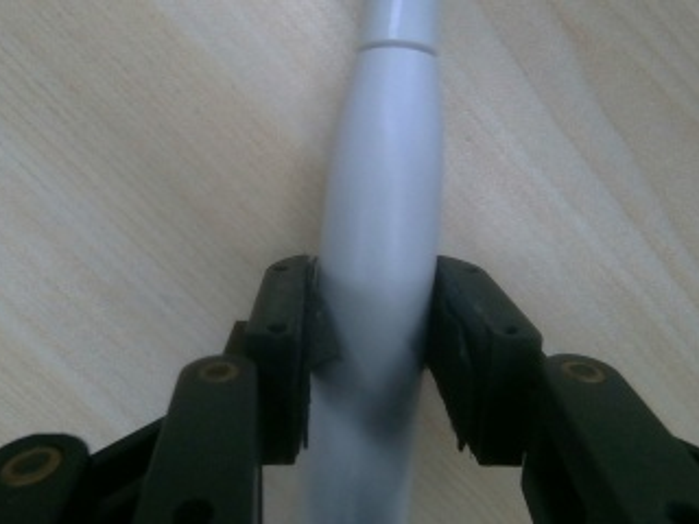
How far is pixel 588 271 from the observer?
0.12 m

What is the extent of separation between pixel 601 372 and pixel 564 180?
6.4 cm

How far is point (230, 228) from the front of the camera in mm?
116

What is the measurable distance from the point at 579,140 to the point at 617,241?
0.03 meters

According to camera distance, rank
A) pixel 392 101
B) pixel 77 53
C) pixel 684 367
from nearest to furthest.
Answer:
1. pixel 392 101
2. pixel 77 53
3. pixel 684 367

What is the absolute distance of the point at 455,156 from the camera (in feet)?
0.38

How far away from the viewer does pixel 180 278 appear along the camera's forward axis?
0.385ft

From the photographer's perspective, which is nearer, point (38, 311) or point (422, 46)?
point (422, 46)

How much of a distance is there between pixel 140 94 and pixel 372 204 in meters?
0.07

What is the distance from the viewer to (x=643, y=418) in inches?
2.37

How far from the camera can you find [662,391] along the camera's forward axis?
0.13m

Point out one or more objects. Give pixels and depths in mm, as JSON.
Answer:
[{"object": "white tube", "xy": [381, 197], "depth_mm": 85}]

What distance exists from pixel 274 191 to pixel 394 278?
4.4 cm

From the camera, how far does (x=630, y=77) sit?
11.7 centimetres

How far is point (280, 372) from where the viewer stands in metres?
0.07

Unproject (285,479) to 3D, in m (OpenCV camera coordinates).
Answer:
(-0.016, 0.053, 0.115)

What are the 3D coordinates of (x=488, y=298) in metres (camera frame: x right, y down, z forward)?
(0.024, 0.006, 0.083)
